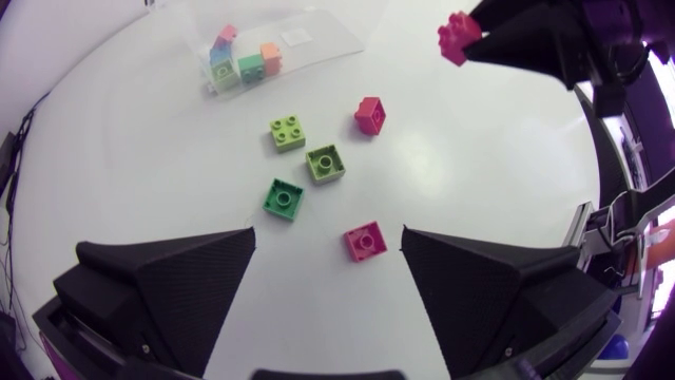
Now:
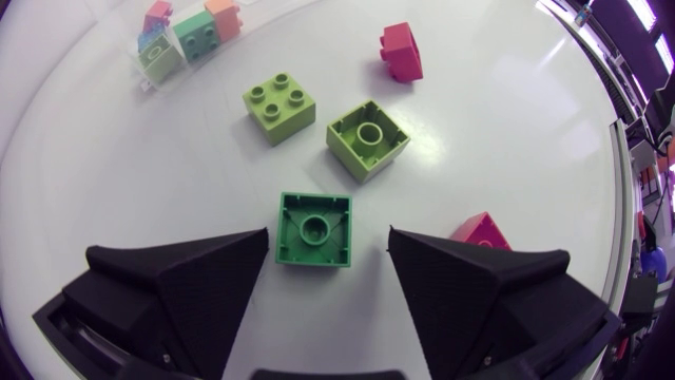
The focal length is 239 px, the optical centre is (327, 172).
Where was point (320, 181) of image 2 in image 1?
[296, 178]
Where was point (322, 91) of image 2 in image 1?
[315, 128]
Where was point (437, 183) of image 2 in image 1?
[360, 199]
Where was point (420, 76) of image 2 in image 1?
[377, 134]
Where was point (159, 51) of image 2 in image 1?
[226, 72]
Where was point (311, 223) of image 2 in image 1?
[283, 195]
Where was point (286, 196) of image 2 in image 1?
[275, 180]
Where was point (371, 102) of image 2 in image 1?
[333, 146]
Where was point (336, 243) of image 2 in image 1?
[292, 209]
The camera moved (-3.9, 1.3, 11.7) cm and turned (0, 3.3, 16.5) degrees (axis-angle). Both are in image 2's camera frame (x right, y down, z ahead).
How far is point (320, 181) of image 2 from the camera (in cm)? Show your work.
In image 1: (296, 178)
Lens distortion: small
Without the rotation = (296, 178) rotated by (0, -3.3, -16.5) degrees = (285, 189)
Shift in x = 285 − 320 = -35 px
Pixels from centre = 285 − 327 = -42 px
Depth = (focal length × move right − pixels from centre × move ahead) / shift = (239 × (-3.9) − (-42) × 11.7) / (-35) = (-932.1 − (-491.4)) / (-35) = -440.7 / (-35) = 12.6 cm
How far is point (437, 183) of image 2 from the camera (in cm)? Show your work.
In image 1: (360, 199)
Lens distortion: too large to triangulate
Depth ≈ 13.5 cm
